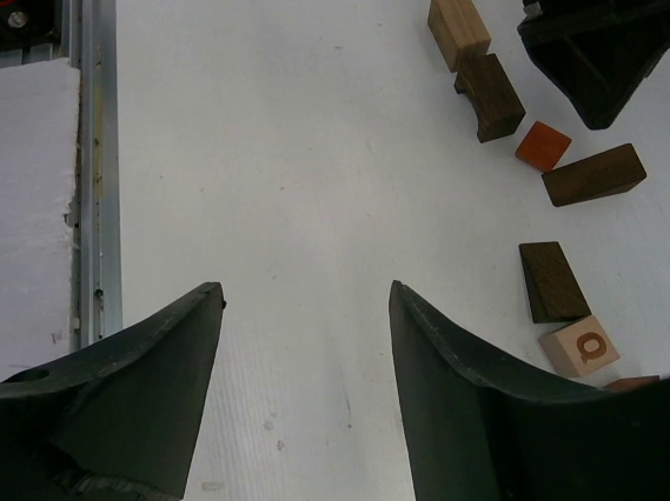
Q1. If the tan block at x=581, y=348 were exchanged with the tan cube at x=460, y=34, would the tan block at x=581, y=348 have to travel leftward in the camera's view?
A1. yes

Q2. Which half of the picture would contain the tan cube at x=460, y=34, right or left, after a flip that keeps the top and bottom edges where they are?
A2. left

